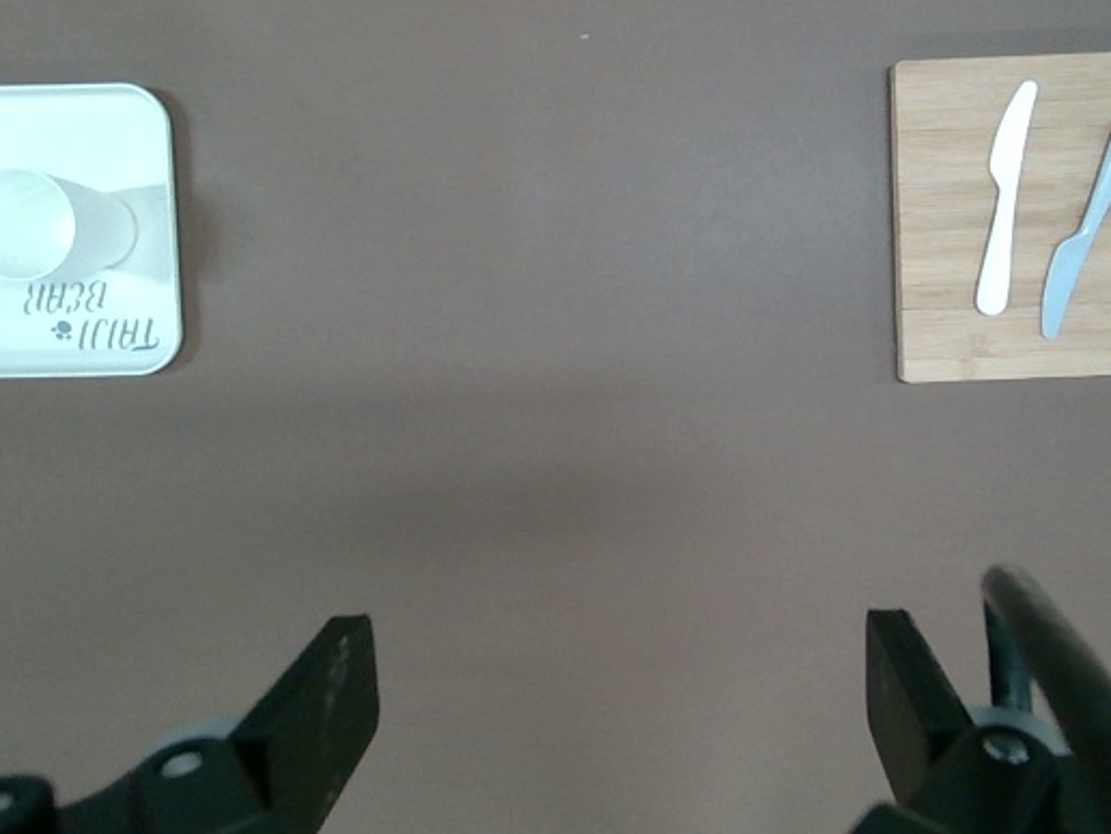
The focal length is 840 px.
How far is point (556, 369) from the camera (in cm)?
63.9
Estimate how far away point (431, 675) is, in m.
0.655
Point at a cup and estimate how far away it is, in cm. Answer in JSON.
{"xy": [46, 225], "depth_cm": 58.0}
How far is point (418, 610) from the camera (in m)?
0.652
